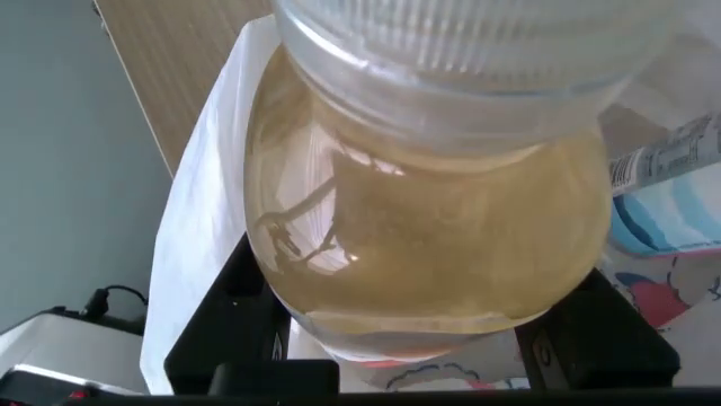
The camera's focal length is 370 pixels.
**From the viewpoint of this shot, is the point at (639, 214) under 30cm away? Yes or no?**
yes

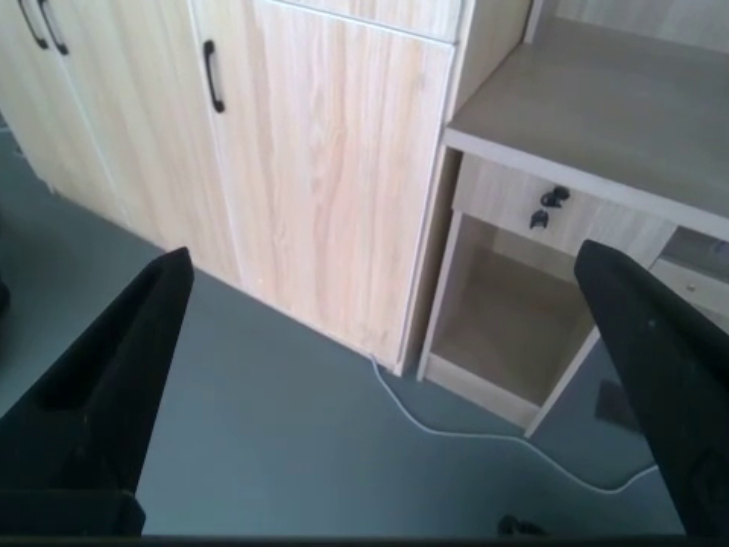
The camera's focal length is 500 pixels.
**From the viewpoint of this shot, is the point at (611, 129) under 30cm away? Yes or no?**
no

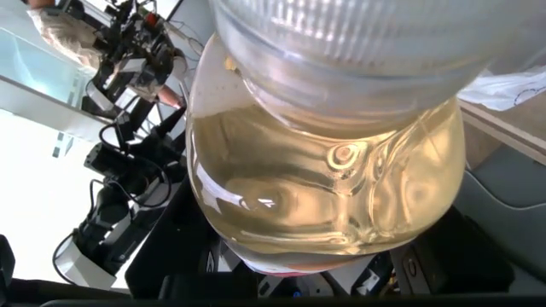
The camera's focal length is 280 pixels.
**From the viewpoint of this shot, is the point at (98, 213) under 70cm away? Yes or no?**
yes

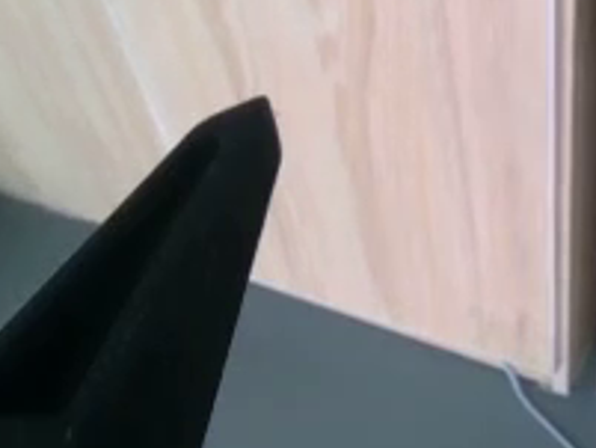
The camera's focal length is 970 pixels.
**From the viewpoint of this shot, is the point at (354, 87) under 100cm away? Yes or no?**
yes

